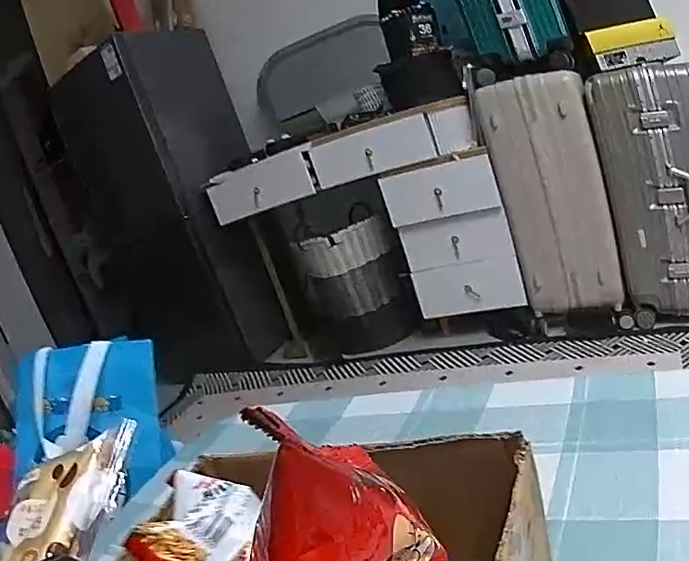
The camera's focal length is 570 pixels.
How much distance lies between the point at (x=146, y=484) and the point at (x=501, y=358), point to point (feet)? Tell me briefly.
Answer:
Measured in 3D, the distance from the point at (x=146, y=484) to the point at (x=501, y=358) is 4.6 feet.
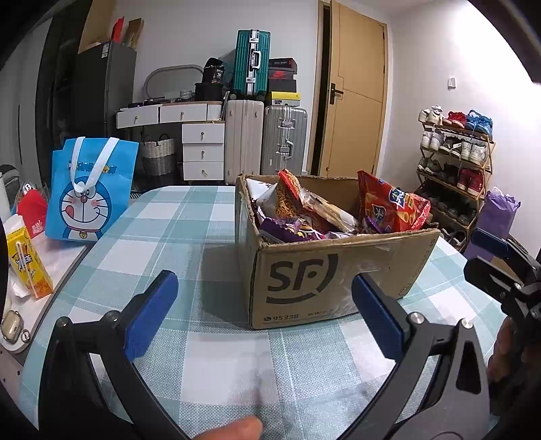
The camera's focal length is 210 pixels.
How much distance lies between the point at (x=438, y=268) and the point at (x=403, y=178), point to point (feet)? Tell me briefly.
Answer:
Measured in 3D, the distance from the point at (x=438, y=268) to the point at (x=403, y=178) is 8.9 feet.
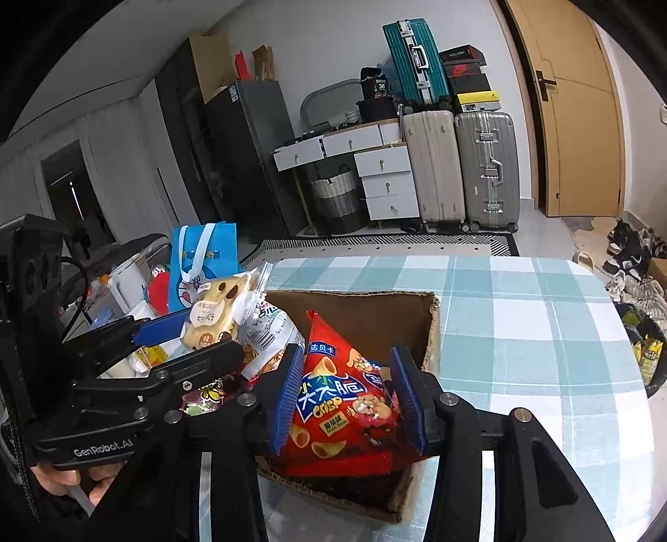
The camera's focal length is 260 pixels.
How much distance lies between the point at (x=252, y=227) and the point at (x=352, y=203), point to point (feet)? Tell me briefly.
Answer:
Measured in 3D, the distance from the point at (x=252, y=227) to the point at (x=352, y=203) is 3.6 feet.
